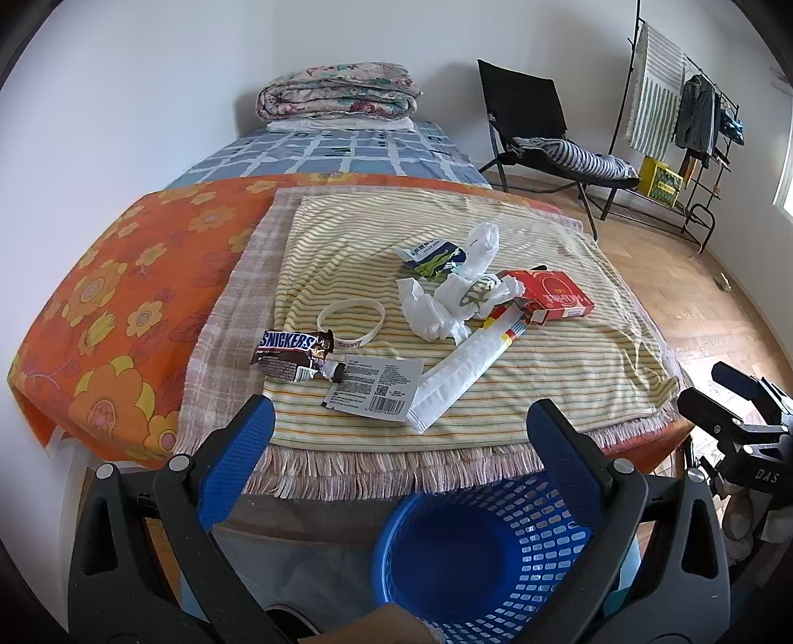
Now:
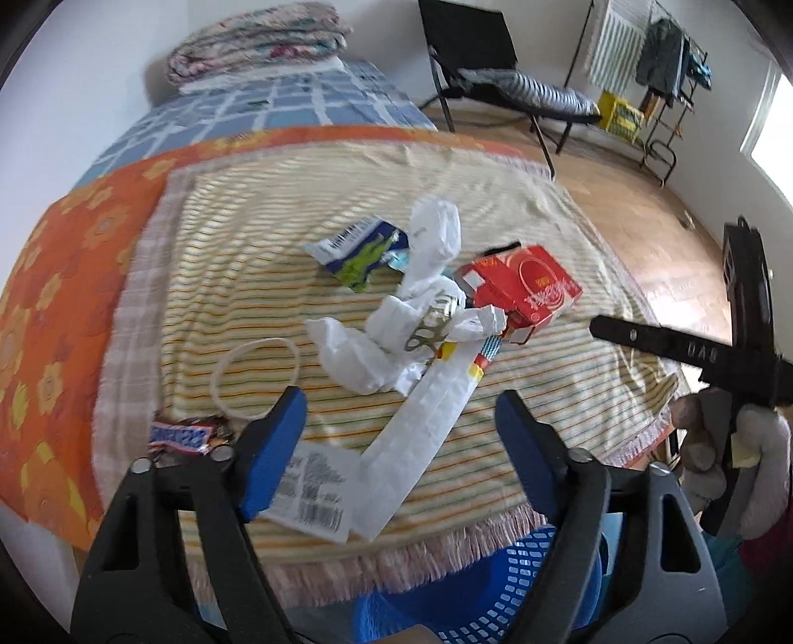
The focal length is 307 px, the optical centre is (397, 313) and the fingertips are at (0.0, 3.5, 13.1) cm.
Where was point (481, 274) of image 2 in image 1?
[513, 277]
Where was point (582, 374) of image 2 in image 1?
[590, 361]
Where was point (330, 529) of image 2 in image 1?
[393, 413]
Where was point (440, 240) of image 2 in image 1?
[485, 239]
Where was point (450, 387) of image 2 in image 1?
[487, 343]
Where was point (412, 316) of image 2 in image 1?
[466, 283]
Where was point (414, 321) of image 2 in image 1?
[467, 286]
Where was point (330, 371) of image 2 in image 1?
[409, 316]
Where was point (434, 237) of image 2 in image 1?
[482, 239]
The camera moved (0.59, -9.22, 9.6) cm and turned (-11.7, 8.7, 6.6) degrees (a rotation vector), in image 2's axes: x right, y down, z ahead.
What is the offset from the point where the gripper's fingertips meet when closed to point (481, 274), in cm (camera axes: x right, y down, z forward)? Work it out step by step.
Same point in image 1: (513, 277)
Lens distortion: small
Without the rotation = (513, 277) rotated by (11.7, -8.7, -6.6) degrees = (458, 203)
Disparity in y = 203 - 274 = -71 px
Pixels from centre = 203 - 313 = -110 px
Depth = (focal length × move down - pixels from centre × move ahead) / disparity = (307 × (-9.22) - (-110) × 9.6) / (-71) = (-2830.54 - (-1056)) / (-71) = -1774.54 / (-71) = 25.0 cm
Right of the camera ≈ 7.0 cm
Down from the camera ≈ -3.2 cm
From the fingertips = (right, down, depth) - fingertips = (7.0, -3.2, 25.0) - (0.0, 3.5, 13.1) = (7.0, -6.7, 11.9) cm
Between the fingers? no
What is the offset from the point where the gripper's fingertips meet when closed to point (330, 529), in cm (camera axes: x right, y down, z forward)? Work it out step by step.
Same point in image 1: (393, 413)
Lens distortion: too large to triangulate
Estimated depth ≈ 14.7 cm
Right of the camera ≈ -4.0 cm
Down from the camera ≈ 13.0 cm
From the fingertips = (right, down, depth) - fingertips = (-4.0, 13.0, 14.7) - (0.0, 3.5, 13.1) = (-4.0, 9.5, 1.6) cm
Between the fingers? no
